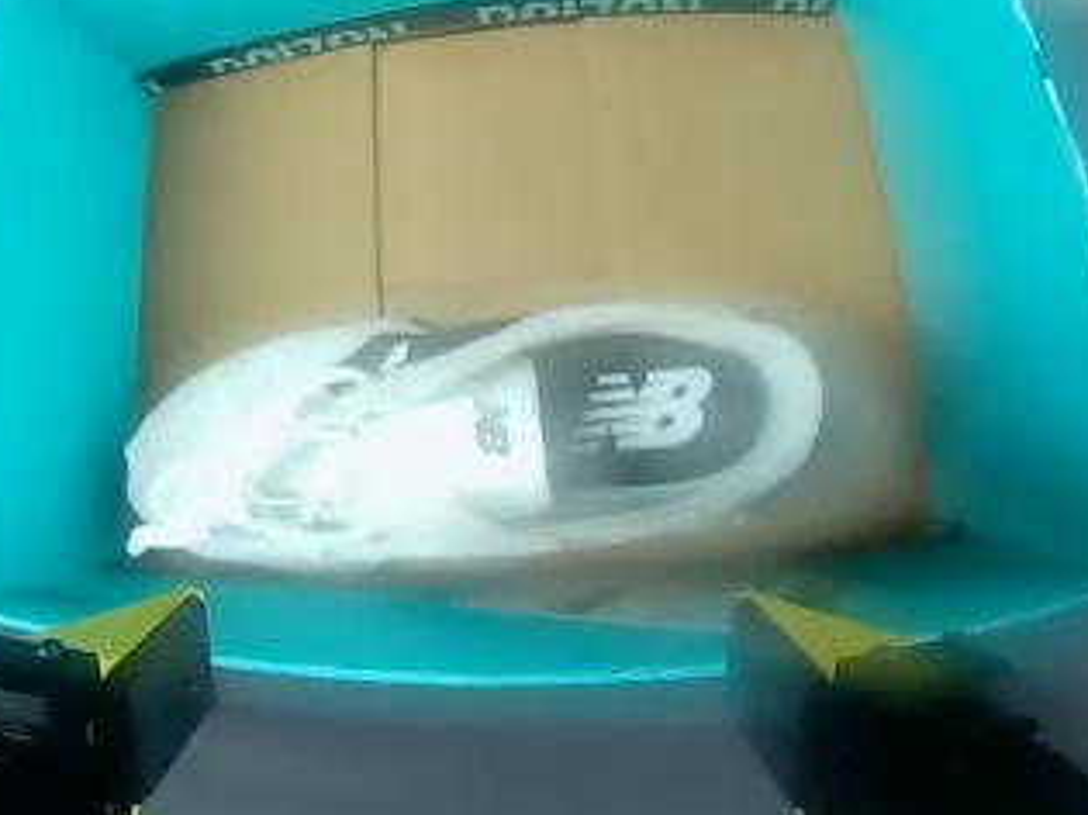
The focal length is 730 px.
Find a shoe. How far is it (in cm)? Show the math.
Pixel: (374, 443)
Endpoints: (466, 329), (483, 556)
Size in pixels = √((483 − 466)² + (556 − 329)²) = 228 px
Actual size ≈ 7.7 cm
Depth = focal length × actual size ÷ size in pixels = 730 × 7.7 ÷ 228 = 24.7 cm
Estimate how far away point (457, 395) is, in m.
0.242
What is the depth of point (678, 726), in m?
0.299
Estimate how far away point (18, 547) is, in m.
0.256
